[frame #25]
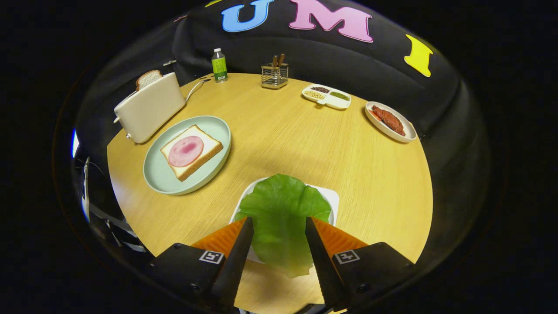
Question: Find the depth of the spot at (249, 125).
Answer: 30.9 cm

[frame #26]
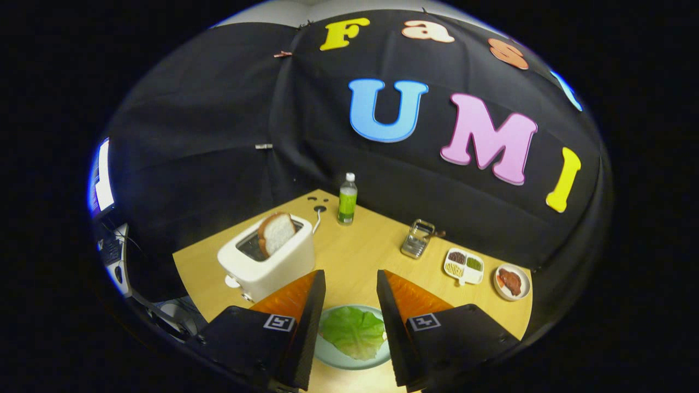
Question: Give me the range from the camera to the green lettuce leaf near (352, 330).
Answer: 25.1 cm

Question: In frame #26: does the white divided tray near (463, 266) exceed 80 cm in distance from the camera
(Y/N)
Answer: N

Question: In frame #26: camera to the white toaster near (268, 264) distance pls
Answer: 25.2 cm

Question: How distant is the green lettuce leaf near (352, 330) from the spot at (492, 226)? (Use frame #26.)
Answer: 63.1 cm

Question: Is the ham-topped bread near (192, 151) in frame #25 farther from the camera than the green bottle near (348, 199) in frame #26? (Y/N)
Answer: N

